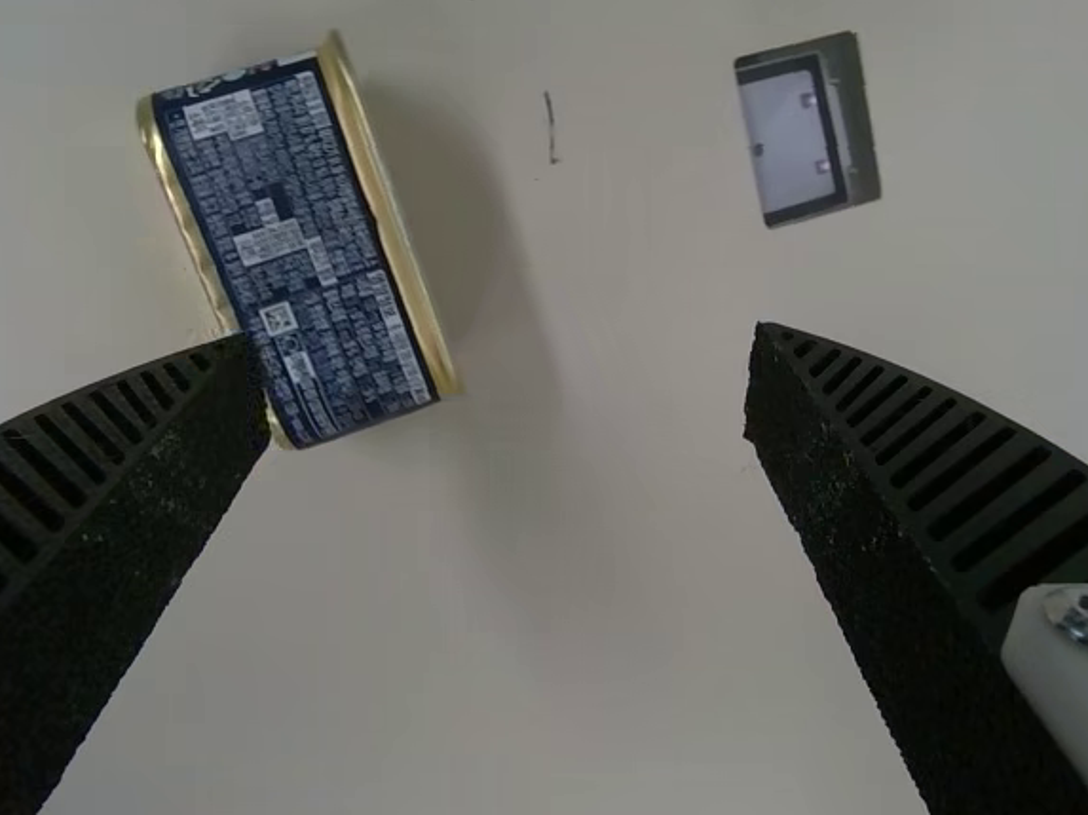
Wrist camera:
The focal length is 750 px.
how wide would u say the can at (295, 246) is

4.9 centimeters

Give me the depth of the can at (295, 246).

17.7 centimeters

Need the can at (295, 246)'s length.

9.1 centimeters

